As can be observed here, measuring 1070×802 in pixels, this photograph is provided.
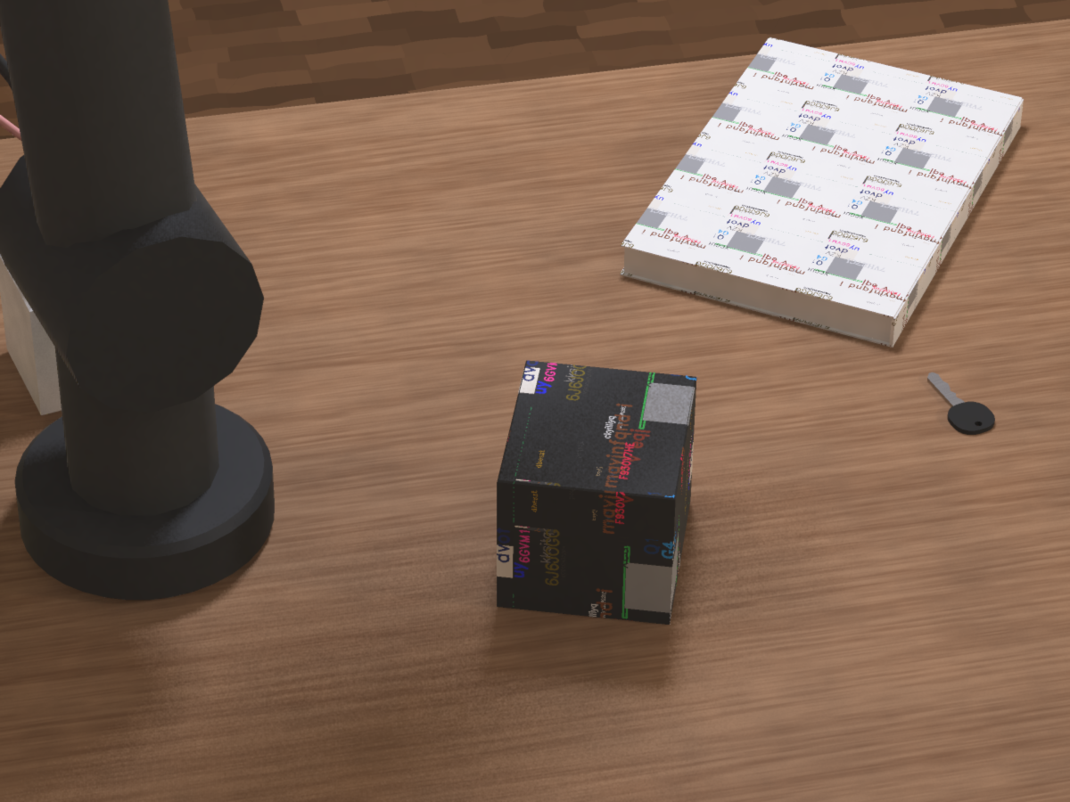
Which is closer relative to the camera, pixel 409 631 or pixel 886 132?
pixel 409 631

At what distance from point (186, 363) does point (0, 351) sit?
258mm

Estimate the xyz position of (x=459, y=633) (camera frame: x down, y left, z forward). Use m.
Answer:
(0.113, 0.037, 1.593)

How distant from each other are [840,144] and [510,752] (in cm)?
51.0

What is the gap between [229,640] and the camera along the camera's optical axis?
158.8 cm

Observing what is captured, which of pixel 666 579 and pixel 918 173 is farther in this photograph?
pixel 918 173

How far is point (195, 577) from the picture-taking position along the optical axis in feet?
5.264

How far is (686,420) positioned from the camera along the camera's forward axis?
1593 millimetres

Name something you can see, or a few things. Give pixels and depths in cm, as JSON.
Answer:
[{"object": "box", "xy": [595, 492], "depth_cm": 155.2}, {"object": "book", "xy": [825, 191], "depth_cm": 185.1}]

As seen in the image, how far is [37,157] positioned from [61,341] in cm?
8.6

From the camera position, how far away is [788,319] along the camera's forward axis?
1791 millimetres

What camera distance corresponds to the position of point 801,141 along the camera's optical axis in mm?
1889

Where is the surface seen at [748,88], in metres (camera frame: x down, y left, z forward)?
(-0.184, -0.126, 1.932)

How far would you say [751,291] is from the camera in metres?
1.793

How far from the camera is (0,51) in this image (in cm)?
355.4

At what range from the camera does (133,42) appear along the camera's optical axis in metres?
1.440

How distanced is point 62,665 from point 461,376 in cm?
29.3

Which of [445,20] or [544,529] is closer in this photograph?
[544,529]
